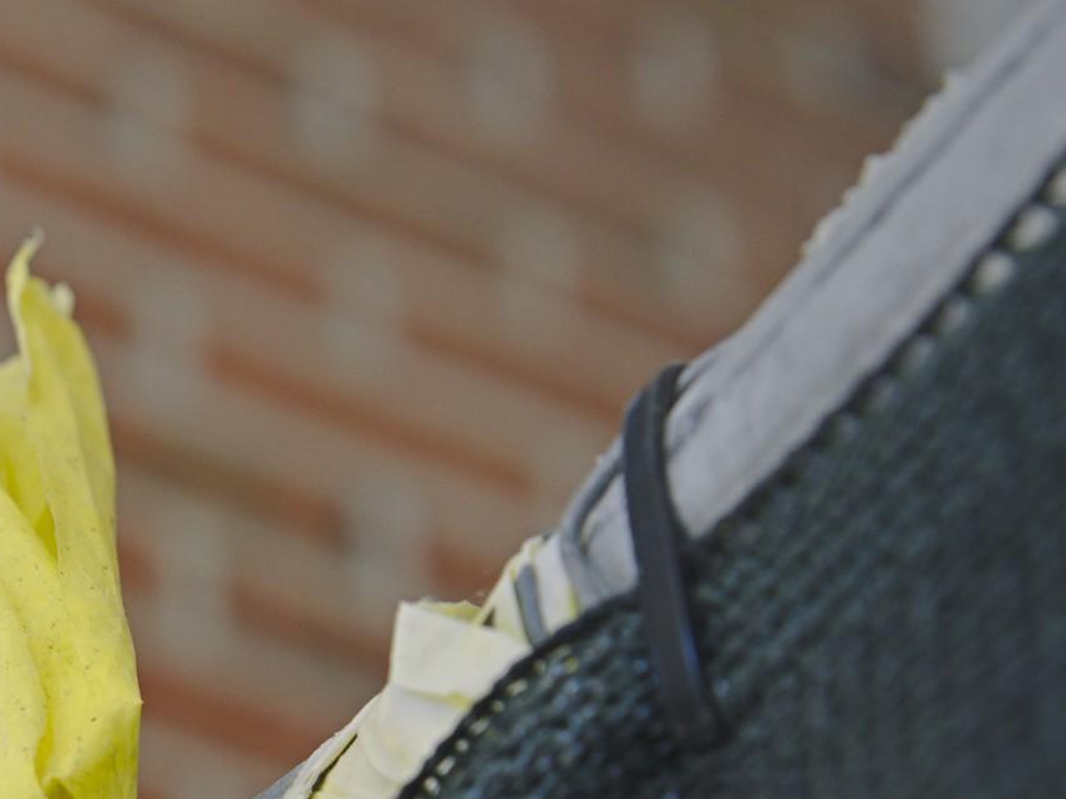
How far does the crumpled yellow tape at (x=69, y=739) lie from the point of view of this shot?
29.4 inches
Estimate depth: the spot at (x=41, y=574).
30.1 inches
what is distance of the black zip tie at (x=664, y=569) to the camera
27.3 inches
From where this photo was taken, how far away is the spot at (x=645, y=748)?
27.2 inches
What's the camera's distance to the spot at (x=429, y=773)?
28.0 inches
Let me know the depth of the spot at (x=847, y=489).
26.5 inches
